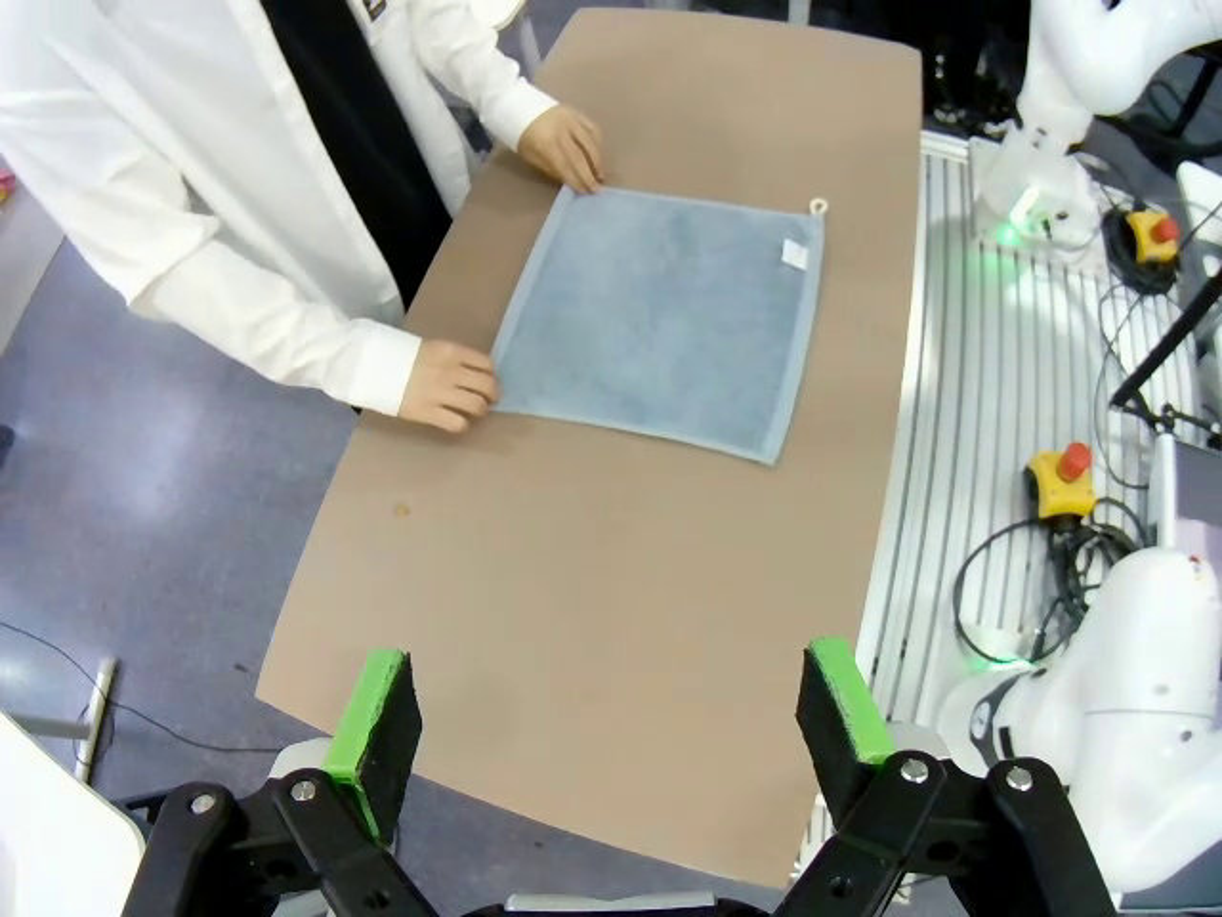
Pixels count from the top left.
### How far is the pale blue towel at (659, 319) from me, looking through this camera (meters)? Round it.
0.78 meters.

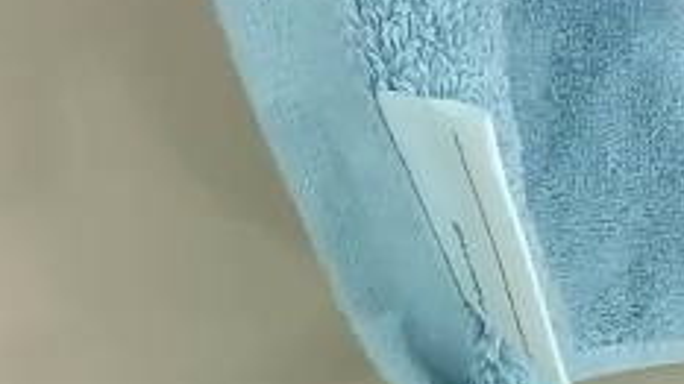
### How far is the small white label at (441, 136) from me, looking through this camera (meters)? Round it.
0.13 meters.

